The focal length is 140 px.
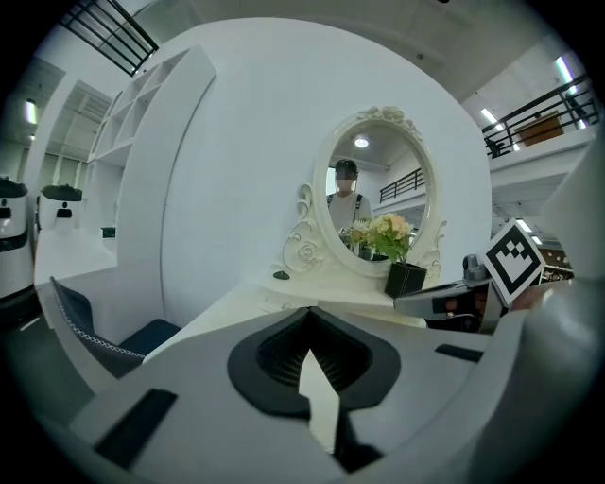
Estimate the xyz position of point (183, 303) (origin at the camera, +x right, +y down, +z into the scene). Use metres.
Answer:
(-0.618, 0.332, 0.576)

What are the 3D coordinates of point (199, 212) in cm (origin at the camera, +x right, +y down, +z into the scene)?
(-45.6, -12.3, 54.4)

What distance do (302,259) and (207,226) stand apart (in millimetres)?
435

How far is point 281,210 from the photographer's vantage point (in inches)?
21.01

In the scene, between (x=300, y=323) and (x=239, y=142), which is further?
(x=239, y=142)

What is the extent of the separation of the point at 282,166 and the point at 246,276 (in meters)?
0.46

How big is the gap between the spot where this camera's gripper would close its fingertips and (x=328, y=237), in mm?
379

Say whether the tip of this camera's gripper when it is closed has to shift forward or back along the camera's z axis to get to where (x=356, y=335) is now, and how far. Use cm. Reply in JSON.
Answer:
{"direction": "back", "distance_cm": 4.4}

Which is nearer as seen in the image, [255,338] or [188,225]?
[255,338]

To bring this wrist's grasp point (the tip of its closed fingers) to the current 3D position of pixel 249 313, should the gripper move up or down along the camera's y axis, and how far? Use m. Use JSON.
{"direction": "down", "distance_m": 0.156}

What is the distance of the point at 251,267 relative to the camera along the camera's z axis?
547mm

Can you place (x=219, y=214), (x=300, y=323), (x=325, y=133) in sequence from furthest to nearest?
(x=219, y=214)
(x=325, y=133)
(x=300, y=323)

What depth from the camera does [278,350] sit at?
0.219 feet

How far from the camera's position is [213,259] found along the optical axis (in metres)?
0.55

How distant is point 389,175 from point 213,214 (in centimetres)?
75.6

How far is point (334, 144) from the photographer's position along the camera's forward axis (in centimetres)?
45.1

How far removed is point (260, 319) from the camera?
0.09 metres

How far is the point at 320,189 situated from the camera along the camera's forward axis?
18.39 inches

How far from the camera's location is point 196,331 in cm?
24.3

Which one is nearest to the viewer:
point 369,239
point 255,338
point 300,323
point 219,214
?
point 255,338

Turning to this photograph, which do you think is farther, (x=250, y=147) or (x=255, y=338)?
(x=250, y=147)

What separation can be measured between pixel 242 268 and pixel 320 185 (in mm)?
440

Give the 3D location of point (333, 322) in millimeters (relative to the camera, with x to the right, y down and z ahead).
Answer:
(18, 51, 80)

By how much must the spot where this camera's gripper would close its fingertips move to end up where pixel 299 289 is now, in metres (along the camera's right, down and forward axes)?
(-0.020, 0.088, 0.282)

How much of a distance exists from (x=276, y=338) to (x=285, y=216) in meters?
0.49

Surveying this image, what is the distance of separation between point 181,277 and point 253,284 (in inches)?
15.54

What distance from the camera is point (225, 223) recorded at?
54.5 cm
